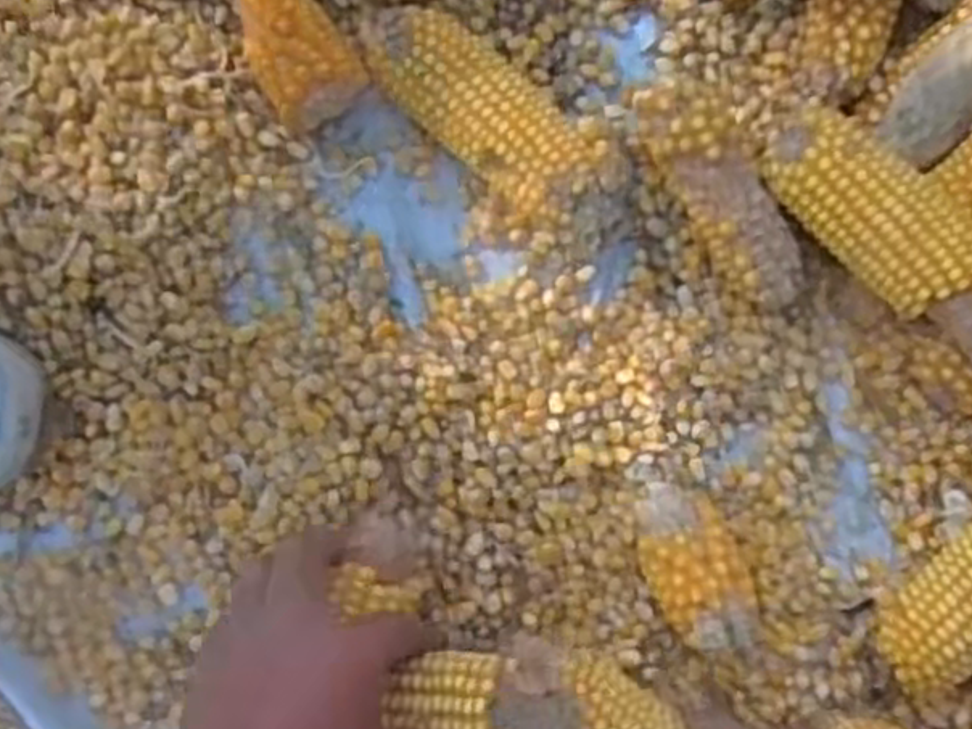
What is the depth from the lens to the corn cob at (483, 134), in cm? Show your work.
Edges: (366, 24), (616, 222)
Physical size across the line of sight ≈ 14.6 cm
Size in the image = √((616 − 366)² + (222 − 24)²) = 319 px
Focal length ≈ 1130 px
Distance = focal length × physical size ÷ size in the image = 1130 × 14.6 ÷ 319 = 51.7 cm
